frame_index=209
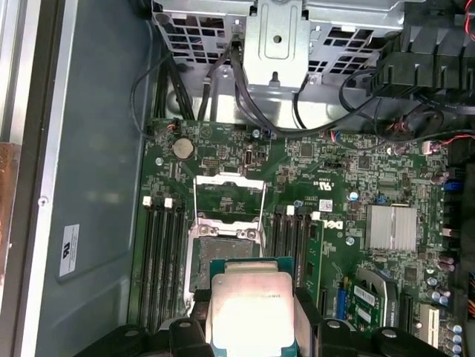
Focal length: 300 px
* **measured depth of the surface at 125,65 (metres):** 0.24
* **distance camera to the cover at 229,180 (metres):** 0.25
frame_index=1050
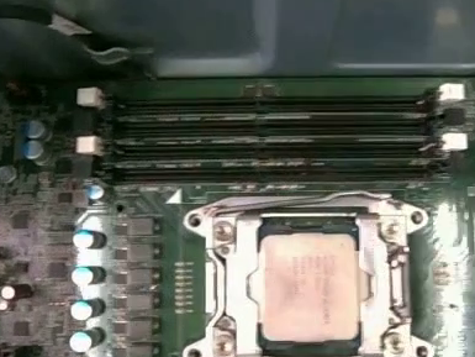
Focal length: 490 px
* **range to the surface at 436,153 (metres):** 0.20
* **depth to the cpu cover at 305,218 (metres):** 0.20
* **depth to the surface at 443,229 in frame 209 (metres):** 0.29
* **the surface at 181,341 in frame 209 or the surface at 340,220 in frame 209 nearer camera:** surface at 181,341 in frame 209
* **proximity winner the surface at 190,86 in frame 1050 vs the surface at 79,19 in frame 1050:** surface at 79,19 in frame 1050
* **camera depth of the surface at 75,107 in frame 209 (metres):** 0.17
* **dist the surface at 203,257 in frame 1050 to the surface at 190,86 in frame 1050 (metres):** 0.07
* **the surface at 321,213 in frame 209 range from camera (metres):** 0.29
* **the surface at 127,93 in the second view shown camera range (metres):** 0.22
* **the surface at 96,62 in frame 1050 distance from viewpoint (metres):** 0.21
